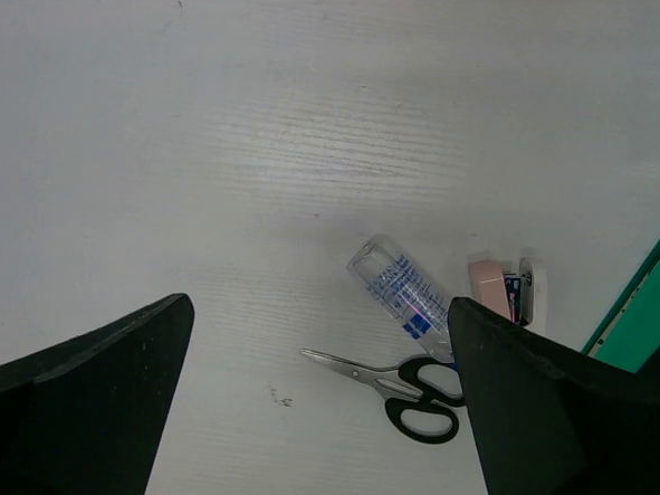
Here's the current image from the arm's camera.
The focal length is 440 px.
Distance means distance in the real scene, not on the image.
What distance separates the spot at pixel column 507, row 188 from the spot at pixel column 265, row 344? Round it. Close to 19 cm.
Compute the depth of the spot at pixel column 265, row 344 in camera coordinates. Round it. Estimated at 30 cm.
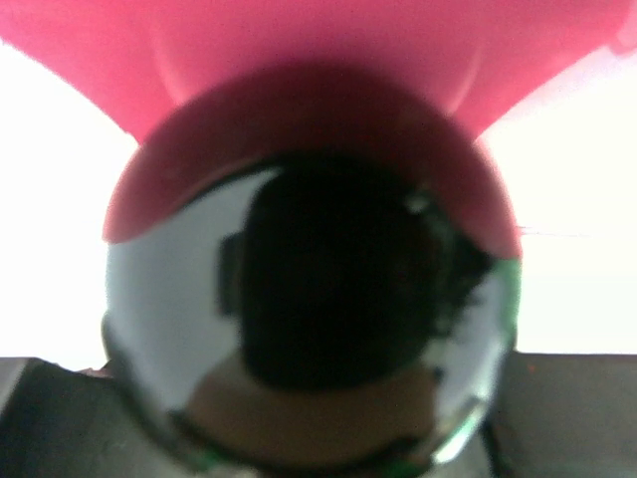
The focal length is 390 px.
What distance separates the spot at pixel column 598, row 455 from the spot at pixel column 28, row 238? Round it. Close to 22 cm.
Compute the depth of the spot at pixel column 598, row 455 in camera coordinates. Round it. Estimated at 3 cm.
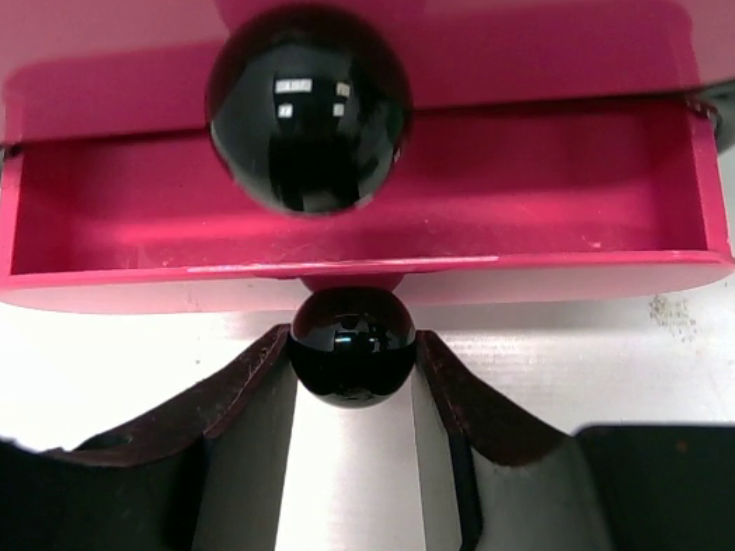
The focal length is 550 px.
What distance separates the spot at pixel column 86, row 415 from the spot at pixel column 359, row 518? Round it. Close to 12 cm.
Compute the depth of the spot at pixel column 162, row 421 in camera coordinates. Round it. Estimated at 8 cm.
